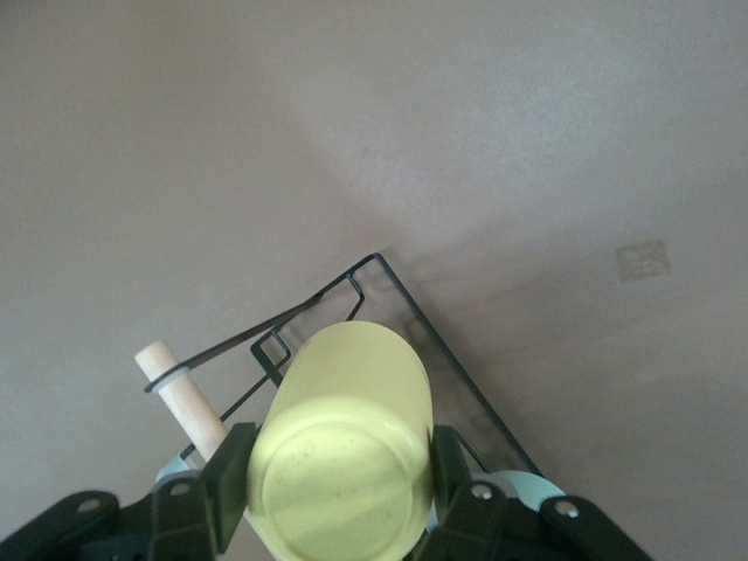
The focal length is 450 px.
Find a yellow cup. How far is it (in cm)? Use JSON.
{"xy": [339, 472], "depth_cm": 13.1}
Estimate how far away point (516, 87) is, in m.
0.294
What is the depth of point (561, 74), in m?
0.287
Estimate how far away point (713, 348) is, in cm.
29.0
